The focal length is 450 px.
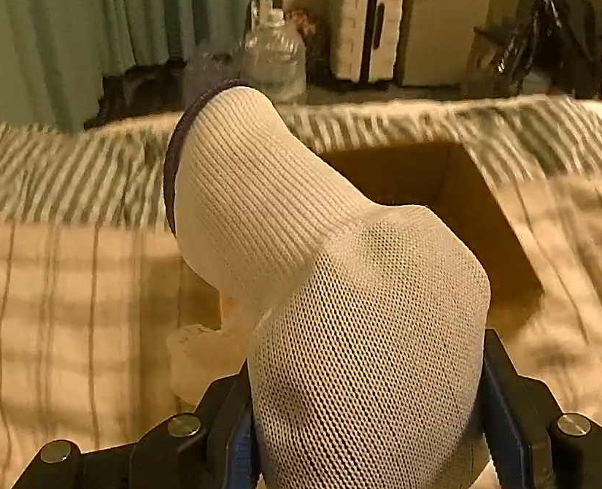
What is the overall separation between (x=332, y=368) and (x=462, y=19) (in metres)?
2.110

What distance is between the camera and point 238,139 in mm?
119

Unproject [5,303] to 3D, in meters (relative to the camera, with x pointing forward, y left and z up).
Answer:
(0.354, 0.281, -0.057)

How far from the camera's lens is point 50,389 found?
32.6 centimetres

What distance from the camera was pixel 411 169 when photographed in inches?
15.81

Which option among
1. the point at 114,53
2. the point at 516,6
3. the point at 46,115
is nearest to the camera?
the point at 46,115

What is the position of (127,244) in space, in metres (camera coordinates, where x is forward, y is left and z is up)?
(0.426, 0.174, -0.002)

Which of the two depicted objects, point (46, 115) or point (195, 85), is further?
point (195, 85)

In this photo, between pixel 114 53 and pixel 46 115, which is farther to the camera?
pixel 114 53

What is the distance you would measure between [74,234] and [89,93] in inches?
64.86

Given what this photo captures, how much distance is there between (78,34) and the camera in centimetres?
158.0

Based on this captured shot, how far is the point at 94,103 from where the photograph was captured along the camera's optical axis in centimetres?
180.0

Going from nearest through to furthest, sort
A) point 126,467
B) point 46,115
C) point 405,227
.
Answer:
point 126,467
point 405,227
point 46,115

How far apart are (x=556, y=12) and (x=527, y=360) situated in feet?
4.210

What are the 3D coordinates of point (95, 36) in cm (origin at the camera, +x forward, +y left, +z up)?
(180.2, 100.9, 94.4)

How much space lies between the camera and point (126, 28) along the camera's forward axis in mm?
1959

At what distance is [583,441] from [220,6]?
2.334 meters

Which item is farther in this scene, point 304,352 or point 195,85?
point 195,85

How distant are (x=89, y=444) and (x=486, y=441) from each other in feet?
1.107

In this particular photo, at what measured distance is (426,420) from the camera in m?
0.083

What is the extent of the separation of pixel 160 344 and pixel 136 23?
2.121 meters

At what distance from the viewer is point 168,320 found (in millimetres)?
386

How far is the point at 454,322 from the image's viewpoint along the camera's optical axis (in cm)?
9.2
